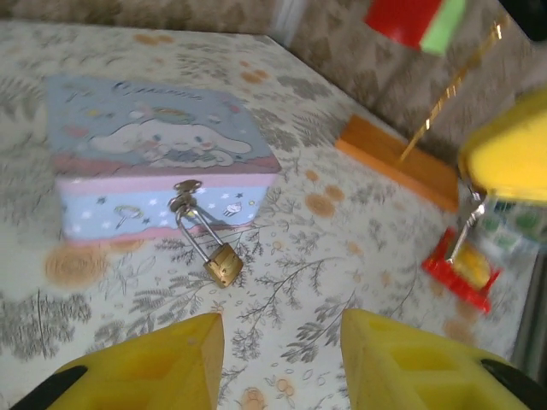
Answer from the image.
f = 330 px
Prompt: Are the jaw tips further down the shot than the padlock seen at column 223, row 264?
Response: yes

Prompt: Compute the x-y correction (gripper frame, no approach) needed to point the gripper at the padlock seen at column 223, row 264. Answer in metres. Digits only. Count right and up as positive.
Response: [-0.046, -0.090]

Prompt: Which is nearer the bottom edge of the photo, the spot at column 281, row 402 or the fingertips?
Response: the spot at column 281, row 402

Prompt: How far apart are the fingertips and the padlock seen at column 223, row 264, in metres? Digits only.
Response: 0.184

